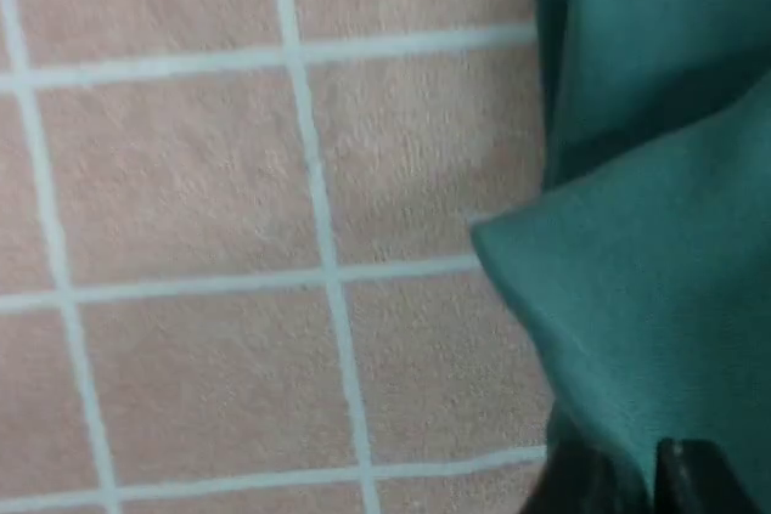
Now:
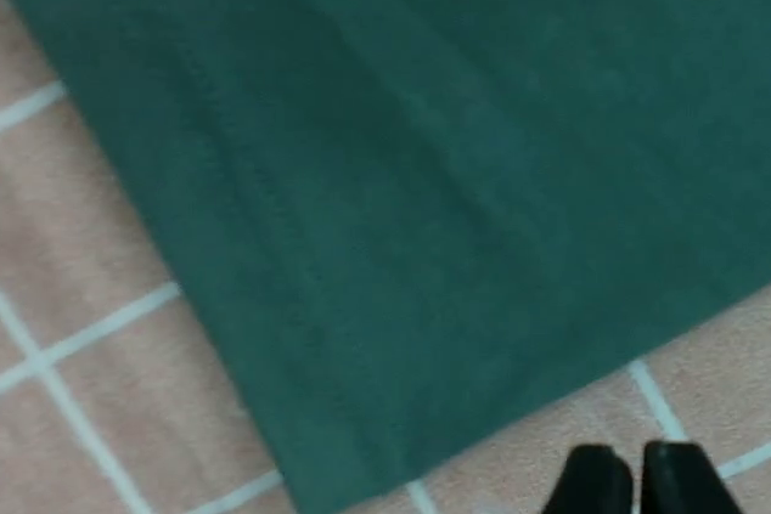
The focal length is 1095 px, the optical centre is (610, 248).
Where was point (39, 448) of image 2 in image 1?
out of view
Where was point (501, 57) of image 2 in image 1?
out of view
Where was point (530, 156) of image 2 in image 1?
out of view
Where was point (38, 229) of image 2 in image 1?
out of view
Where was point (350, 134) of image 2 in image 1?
out of view
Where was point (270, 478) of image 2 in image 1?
out of view
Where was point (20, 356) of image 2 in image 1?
out of view
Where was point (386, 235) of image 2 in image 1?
out of view
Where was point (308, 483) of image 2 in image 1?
out of view
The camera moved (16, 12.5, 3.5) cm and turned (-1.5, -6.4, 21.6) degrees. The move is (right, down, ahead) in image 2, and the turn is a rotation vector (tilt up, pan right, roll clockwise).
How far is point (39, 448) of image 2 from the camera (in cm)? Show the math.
Match in image 1: out of view, so can't triangulate
Estimated depth ≈ 20.6 cm
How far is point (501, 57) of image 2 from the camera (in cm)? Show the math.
Match in image 1: out of view, so can't triangulate
Estimated depth ≈ 18.9 cm
